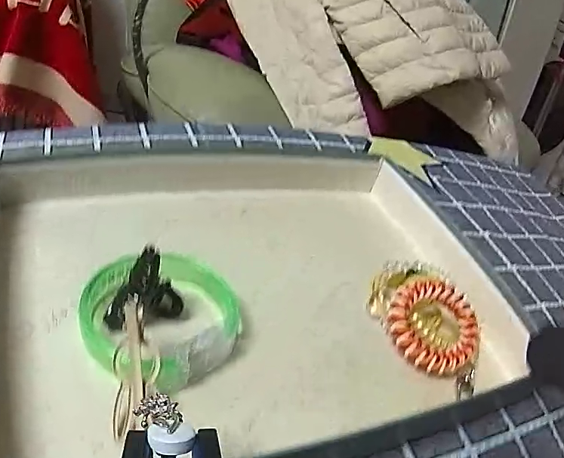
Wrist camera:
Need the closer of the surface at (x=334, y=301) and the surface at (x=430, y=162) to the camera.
surface at (x=334, y=301)

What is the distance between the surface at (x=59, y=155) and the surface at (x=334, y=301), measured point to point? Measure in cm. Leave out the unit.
18.8

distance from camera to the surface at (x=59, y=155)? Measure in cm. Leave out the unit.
26.5

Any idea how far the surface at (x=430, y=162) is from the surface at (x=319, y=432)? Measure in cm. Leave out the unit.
37.0

